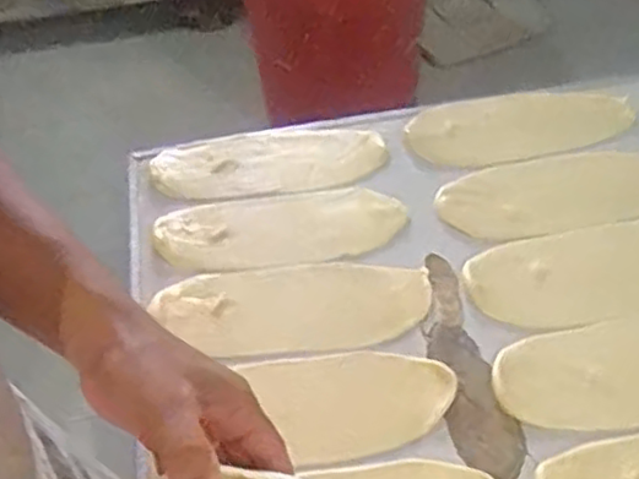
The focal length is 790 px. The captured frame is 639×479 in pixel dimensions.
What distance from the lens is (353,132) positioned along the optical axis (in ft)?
2.542

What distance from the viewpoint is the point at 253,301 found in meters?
0.634

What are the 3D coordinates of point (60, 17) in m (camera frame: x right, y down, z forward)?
(-0.765, -0.657, 2.308)

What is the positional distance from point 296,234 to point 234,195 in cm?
7.8

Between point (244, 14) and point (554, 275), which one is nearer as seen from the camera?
point (554, 275)

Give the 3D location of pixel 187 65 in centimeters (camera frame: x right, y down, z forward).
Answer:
(-38.8, -51.0, 230.2)

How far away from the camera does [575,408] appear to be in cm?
56.2

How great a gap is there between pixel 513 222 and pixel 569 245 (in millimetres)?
50

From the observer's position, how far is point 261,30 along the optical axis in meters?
2.229

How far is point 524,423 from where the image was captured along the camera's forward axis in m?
0.557

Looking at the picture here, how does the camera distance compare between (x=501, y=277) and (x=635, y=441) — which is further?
(x=501, y=277)

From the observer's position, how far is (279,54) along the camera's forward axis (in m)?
2.234

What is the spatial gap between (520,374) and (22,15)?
215.6 cm

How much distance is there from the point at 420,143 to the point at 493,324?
0.212 metres

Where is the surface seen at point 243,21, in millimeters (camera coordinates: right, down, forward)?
(-214, -614, 2221)

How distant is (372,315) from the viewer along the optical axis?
0.634 metres

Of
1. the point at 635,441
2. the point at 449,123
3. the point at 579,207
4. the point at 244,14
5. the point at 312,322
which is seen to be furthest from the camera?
the point at 244,14

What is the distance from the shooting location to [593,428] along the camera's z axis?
552 millimetres

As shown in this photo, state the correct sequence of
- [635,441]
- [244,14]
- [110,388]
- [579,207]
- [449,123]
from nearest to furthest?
[110,388], [635,441], [579,207], [449,123], [244,14]

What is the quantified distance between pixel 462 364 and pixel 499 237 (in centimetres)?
13.9

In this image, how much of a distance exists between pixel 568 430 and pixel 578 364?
5.8 cm

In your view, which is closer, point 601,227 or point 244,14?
point 601,227

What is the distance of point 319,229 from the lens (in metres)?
0.703
